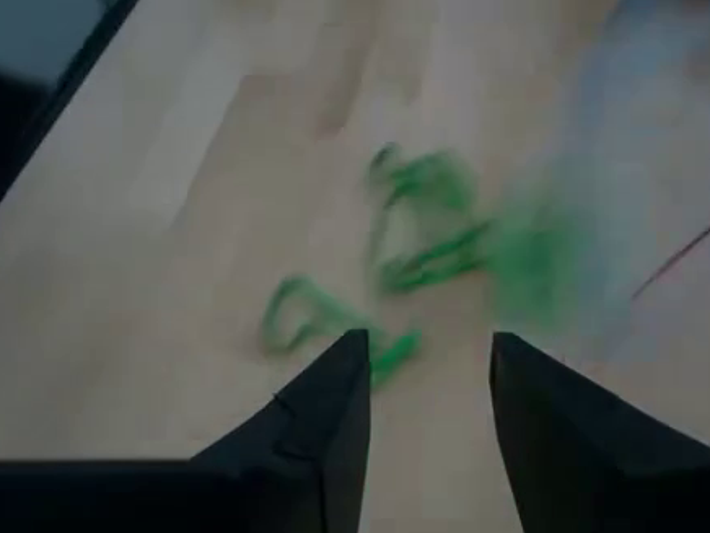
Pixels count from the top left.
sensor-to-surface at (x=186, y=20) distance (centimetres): 42
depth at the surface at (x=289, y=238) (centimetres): 31
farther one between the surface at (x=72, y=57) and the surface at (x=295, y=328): surface at (x=72, y=57)
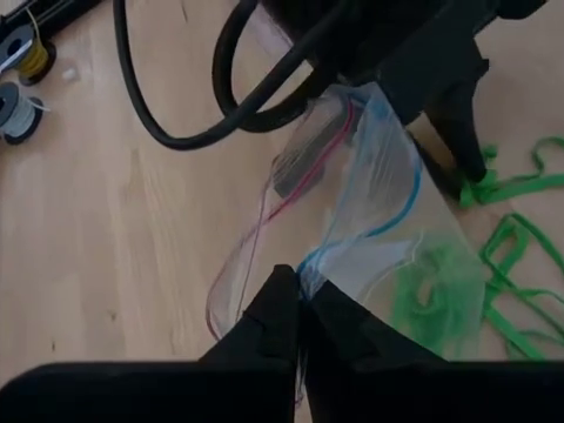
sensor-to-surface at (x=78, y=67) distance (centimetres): 46
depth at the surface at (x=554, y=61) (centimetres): 26
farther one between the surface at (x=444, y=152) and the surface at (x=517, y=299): surface at (x=444, y=152)
